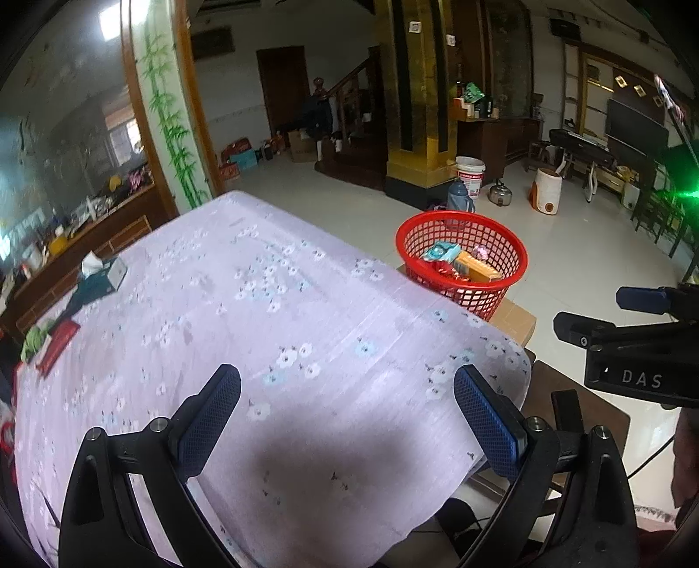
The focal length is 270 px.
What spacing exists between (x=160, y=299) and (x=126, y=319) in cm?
8.9

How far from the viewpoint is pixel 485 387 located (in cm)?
8.8

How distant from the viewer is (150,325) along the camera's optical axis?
1.182 feet

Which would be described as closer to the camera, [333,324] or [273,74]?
[333,324]

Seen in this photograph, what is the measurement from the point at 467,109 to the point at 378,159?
106.6 centimetres

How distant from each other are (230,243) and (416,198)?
1.891m

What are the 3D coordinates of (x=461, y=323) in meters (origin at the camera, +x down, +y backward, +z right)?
(0.038, -0.288, 0.130)

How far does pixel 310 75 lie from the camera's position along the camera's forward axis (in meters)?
3.774

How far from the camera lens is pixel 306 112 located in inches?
103.55

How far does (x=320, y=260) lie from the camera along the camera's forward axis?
41.5 cm

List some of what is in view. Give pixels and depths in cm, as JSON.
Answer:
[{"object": "cardboard box", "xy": [513, 318], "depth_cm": 47.8}]

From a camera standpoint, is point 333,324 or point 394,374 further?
point 333,324

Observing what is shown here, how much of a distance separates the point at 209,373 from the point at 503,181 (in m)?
3.301

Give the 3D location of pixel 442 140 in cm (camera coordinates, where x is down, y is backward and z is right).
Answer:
(-119.3, -180.2, 75.2)

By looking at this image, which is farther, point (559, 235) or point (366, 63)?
point (366, 63)

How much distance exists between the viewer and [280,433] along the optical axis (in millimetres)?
228

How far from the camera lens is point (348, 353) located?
11.38 inches

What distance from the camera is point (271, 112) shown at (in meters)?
3.879
